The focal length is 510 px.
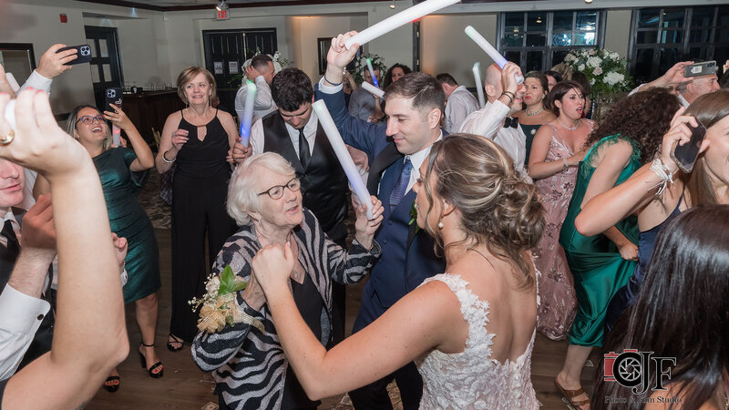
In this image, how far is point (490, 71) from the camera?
308 cm

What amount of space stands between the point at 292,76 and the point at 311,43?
1209 centimetres

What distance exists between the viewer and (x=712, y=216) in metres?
1.02

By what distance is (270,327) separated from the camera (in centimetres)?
182

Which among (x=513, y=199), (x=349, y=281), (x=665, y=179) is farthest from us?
(x=349, y=281)

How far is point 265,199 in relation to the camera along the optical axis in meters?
1.88

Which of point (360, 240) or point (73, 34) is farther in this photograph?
point (73, 34)

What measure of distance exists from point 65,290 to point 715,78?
13.2ft

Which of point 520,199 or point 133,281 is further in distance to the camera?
point 133,281

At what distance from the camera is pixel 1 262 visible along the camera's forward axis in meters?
1.38

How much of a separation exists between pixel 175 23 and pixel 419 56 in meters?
6.17

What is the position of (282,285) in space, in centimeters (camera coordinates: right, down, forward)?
(-21, 20, 129)

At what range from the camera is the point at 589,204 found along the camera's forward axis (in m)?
1.93

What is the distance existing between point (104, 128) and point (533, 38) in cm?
1052

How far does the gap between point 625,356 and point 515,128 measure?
8.59 ft

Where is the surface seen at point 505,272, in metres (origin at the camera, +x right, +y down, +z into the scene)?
(0.37, 0.18, 1.35)

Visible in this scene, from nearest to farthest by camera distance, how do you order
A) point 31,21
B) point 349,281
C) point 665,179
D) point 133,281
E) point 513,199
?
point 513,199 < point 665,179 < point 349,281 < point 133,281 < point 31,21

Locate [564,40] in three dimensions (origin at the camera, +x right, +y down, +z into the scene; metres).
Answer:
(4.40, -3.62, 11.23)

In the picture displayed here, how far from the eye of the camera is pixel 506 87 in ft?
7.50

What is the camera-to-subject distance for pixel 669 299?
103 centimetres

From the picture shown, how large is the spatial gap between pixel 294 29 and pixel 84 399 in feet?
44.4

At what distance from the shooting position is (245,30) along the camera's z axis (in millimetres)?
12930

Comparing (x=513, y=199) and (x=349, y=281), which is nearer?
(x=513, y=199)
